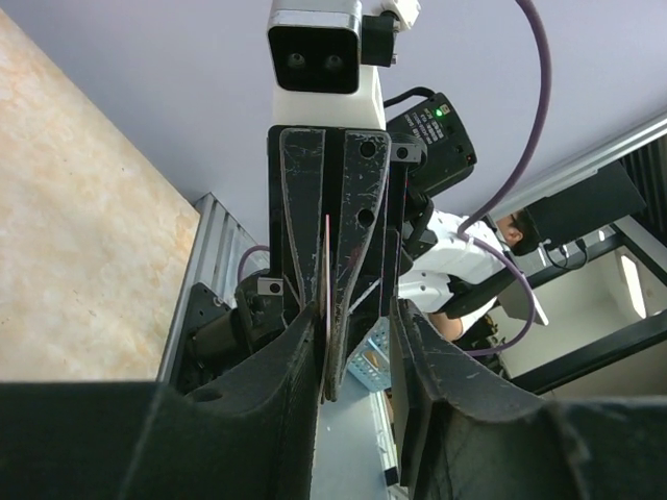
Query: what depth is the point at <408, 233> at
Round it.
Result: 0.37 m.
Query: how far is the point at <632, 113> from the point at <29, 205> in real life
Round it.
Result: 0.85 m.
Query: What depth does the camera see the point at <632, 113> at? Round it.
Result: 0.72 m.
